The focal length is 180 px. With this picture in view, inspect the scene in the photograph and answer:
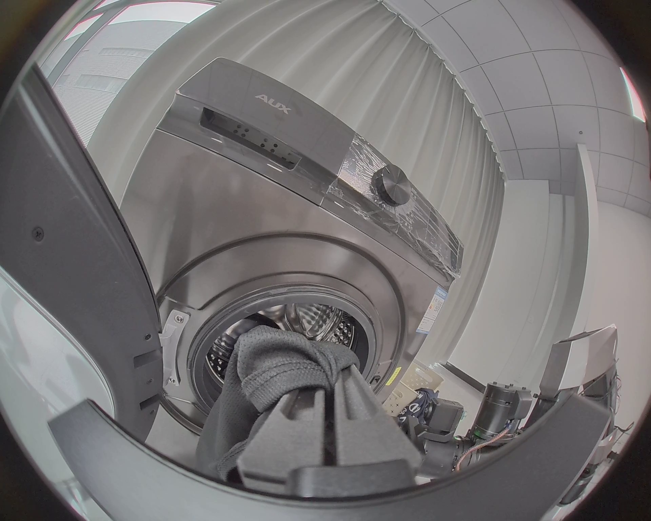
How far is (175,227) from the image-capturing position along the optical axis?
14.7 centimetres

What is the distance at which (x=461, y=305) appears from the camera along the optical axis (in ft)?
5.25

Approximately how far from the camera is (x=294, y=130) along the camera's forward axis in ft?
0.54

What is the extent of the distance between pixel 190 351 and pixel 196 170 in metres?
0.21

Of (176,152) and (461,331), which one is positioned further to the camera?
(461,331)

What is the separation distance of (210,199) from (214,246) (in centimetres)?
4.9

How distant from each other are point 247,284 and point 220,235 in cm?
6.4

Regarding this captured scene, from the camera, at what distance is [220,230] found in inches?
6.54

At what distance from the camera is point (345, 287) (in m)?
0.25

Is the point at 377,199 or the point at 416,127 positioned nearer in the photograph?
the point at 377,199

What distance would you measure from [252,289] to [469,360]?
8.416 feet

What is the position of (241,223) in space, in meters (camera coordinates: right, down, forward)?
(-0.088, -0.039, 0.173)

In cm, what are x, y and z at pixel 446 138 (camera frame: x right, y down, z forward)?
(90.4, -91.2, 98.8)

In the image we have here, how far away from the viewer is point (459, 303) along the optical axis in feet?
5.09

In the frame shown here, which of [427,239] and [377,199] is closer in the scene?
[377,199]

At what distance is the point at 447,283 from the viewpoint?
1.154 feet

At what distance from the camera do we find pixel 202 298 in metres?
0.18

